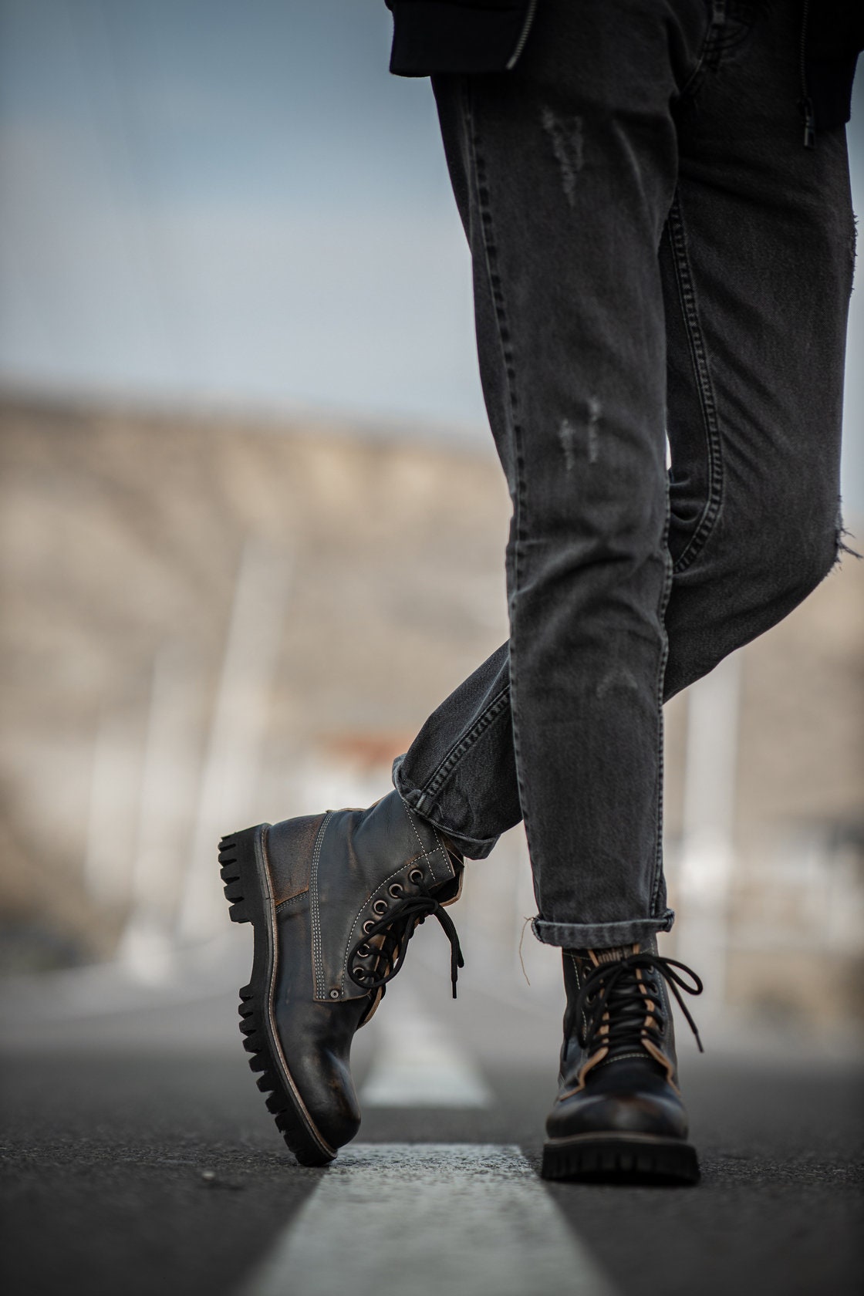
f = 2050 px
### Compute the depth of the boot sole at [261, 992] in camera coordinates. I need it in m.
about 1.736 meters

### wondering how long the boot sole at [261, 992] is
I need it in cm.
about 28.4 centimeters

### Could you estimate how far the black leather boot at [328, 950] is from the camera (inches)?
about 69.3 inches

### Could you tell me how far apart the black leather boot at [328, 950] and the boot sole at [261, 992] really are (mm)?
about 68 millimeters

